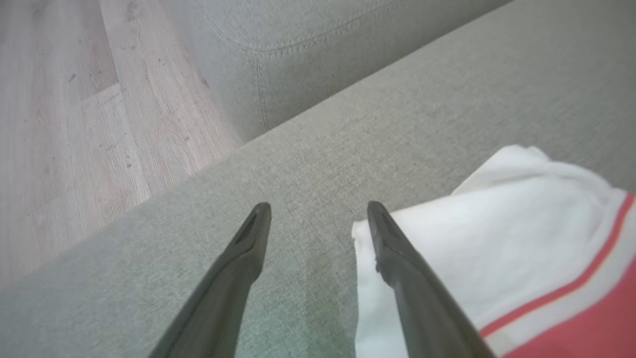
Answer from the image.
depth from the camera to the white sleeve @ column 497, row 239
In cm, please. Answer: 9 cm.
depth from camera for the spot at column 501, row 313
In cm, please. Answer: 9 cm, roughly.
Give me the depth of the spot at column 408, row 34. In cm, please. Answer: I'd estimate 29 cm.
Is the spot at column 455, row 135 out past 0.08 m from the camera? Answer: Yes
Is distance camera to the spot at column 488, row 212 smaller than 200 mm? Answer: Yes
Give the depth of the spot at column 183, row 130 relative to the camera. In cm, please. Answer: Its depth is about 64 cm.
